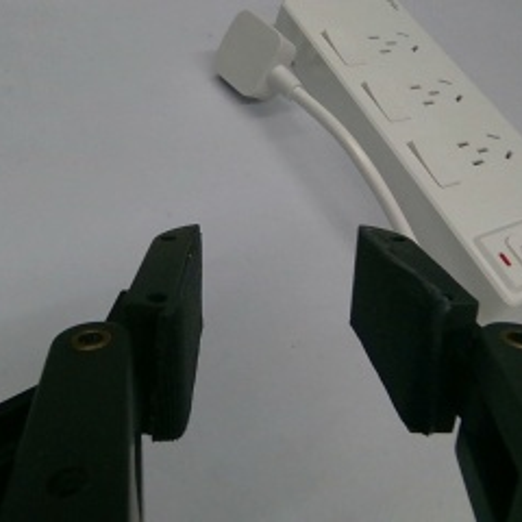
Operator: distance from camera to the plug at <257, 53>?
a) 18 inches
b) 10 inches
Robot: b
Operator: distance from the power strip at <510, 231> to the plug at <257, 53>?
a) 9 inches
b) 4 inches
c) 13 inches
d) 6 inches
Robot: d
